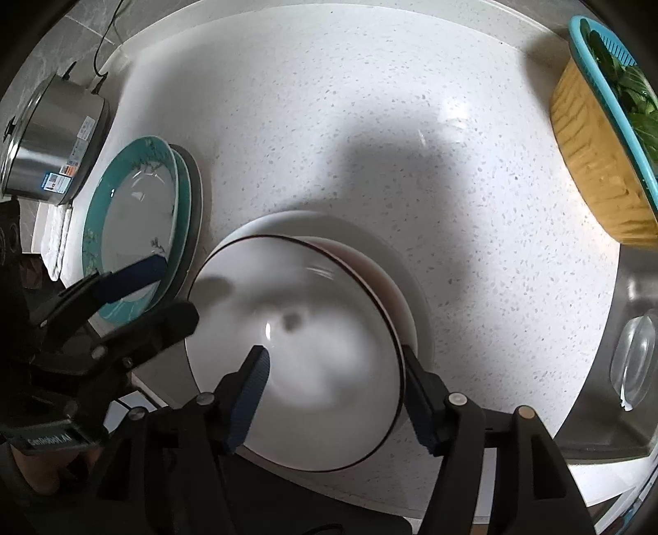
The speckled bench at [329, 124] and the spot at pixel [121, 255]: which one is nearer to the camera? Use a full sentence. Weighing the speckled bench at [329, 124] against the spot at pixel [121, 255] for camera distance, the nearer is the speckled bench at [329, 124].
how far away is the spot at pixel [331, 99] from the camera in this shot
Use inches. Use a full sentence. In this image, the depth of the spot at pixel [331, 99] is roughly 7.7 in.
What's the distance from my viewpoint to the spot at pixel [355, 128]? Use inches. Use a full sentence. Along the camera's viewing axis, the spot at pixel [355, 128] is 7.6 in out.
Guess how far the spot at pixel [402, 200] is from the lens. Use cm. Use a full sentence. The camera is separated from the spot at pixel [402, 200] by 18.9 cm.
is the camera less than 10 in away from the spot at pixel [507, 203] yes
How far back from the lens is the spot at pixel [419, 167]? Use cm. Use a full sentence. The distance between the lens and the spot at pixel [419, 167] is 18.5 cm.
